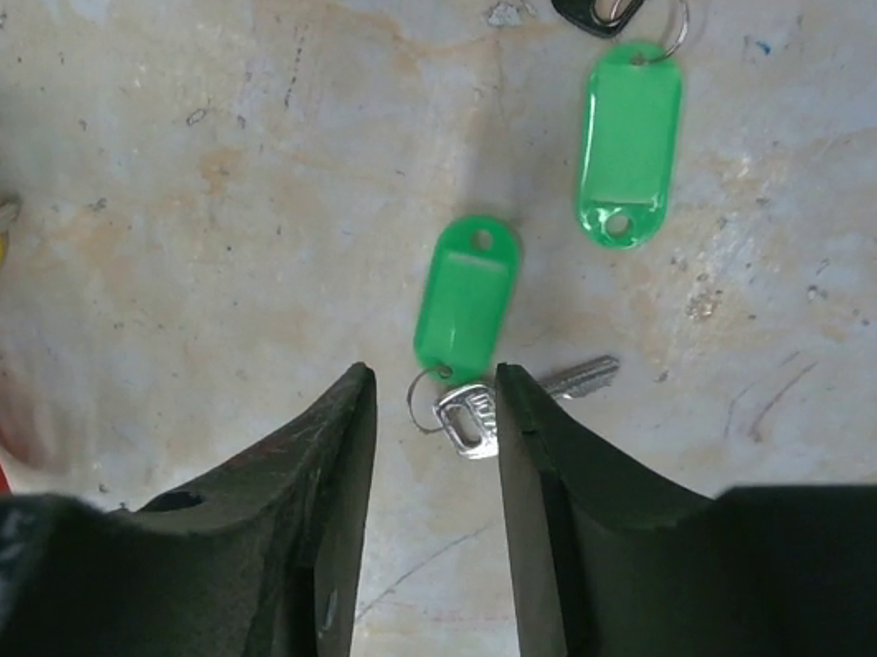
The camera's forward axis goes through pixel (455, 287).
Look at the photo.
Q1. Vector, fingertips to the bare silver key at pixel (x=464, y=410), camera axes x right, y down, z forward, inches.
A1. (0.3, 0.6, 1.5)

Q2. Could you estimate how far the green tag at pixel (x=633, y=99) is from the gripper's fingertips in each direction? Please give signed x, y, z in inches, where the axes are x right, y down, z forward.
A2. (1.8, -2.5, 0.0)

